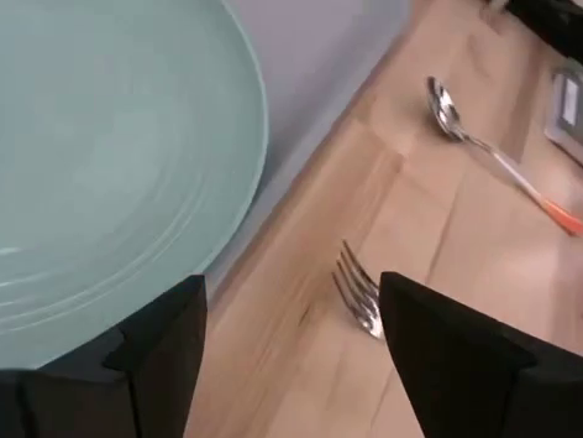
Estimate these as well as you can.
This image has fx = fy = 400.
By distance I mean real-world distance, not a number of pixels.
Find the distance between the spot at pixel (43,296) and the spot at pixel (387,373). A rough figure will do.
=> 7 in
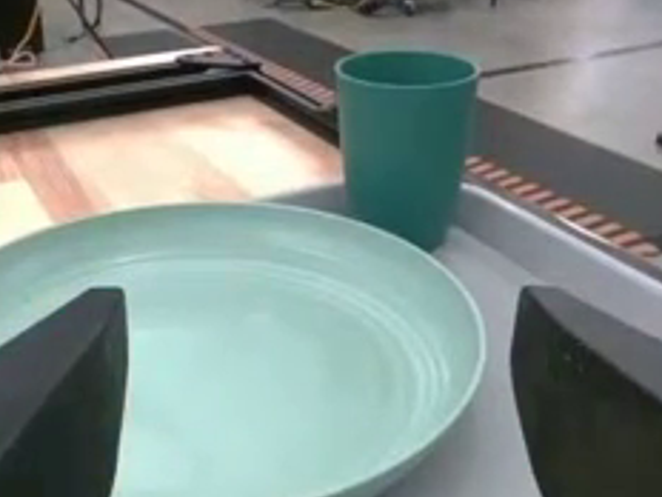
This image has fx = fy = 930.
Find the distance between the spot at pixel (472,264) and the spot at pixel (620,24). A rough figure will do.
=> 184 in
